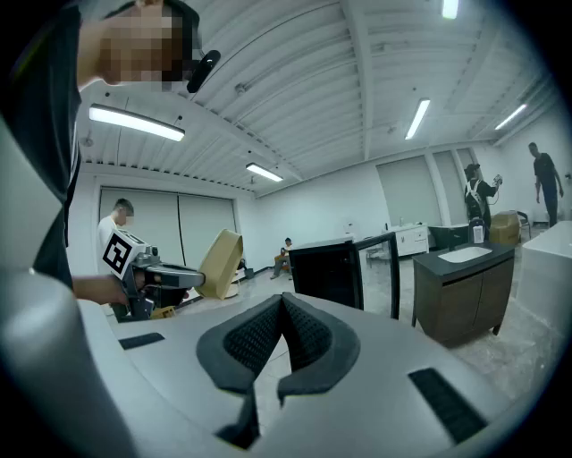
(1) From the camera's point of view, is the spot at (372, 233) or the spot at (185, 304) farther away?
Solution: The spot at (372, 233)
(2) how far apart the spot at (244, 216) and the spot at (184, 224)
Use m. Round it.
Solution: Approximately 1.9m
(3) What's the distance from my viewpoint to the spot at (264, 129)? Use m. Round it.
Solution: Approximately 2.0m
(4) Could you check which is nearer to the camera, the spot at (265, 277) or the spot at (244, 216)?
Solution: The spot at (265, 277)
